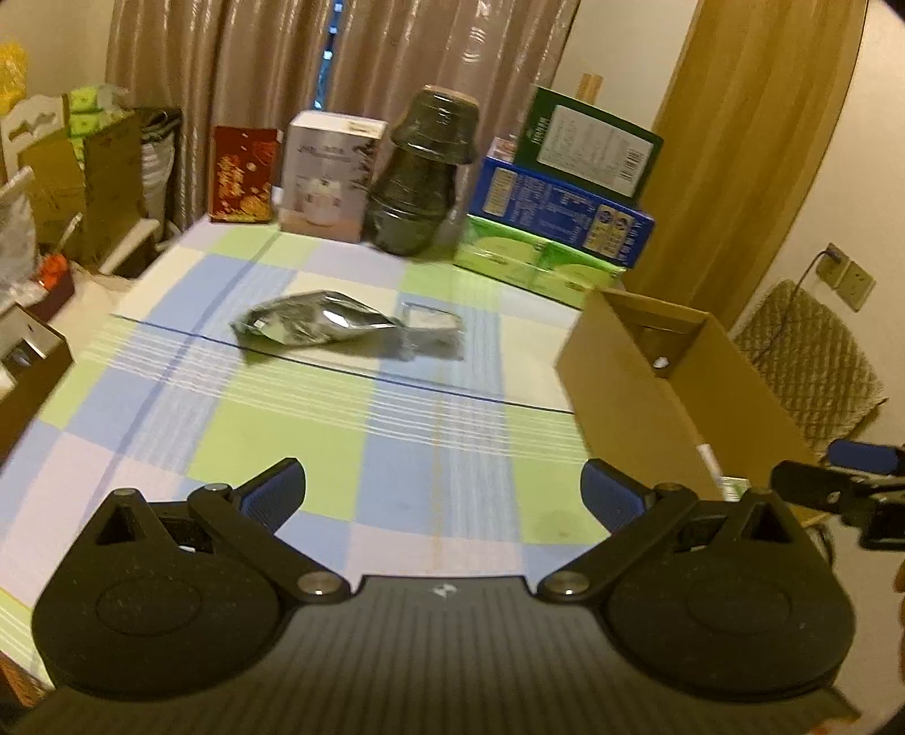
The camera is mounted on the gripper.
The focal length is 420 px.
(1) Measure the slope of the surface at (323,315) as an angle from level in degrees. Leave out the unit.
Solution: 63
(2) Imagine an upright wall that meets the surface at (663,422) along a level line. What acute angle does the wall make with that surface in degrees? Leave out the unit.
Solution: 3
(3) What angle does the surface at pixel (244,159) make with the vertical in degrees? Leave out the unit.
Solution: 4
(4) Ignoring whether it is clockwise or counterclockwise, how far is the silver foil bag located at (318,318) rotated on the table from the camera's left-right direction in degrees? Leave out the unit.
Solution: 19
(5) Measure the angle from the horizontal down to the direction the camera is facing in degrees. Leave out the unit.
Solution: 40
